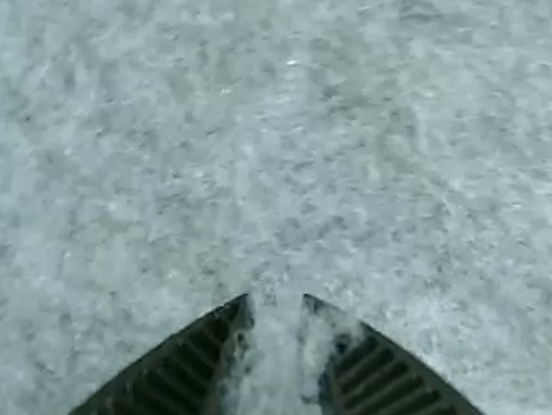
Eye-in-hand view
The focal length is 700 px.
<question>Camera-to-spot at pixel (470, 269) range?</question>
<answer>Roughly 122 mm.</answer>
<question>Estimate the distance between the camera and the spot at pixel (143, 154).</question>
<answer>About 135 mm.</answer>
<question>Depth check: which is nearer the camera, the spot at pixel (143, 364) or the spot at pixel (282, 149)?</question>
<answer>The spot at pixel (143, 364) is closest.</answer>
<question>Estimate how far from the lens the spot at pixel (484, 139) is.</question>
<answer>Depth: 124 mm.</answer>
